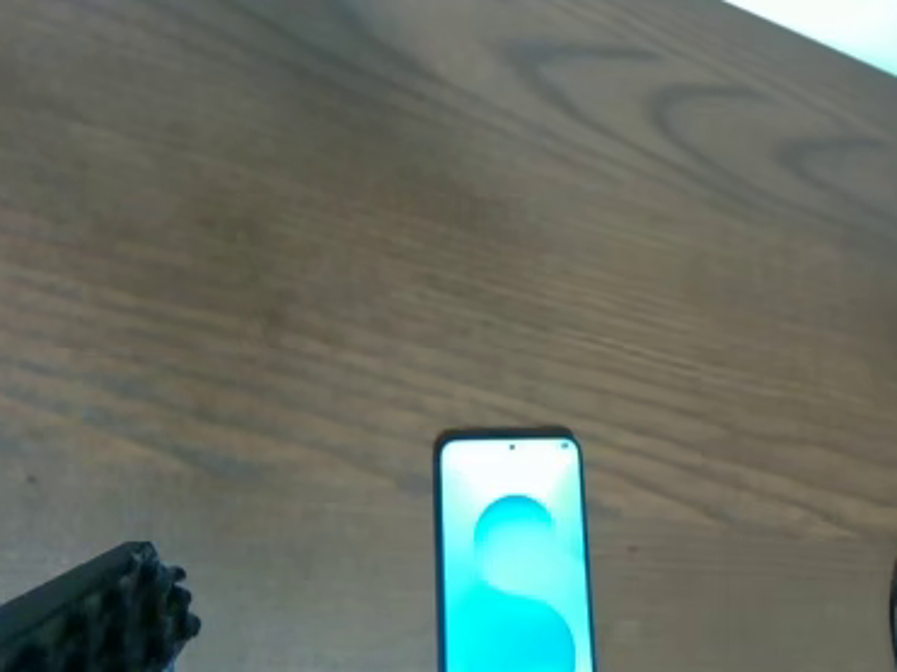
the phone seen at (x=511, y=525) along-axis offset from fingertips	9 inches
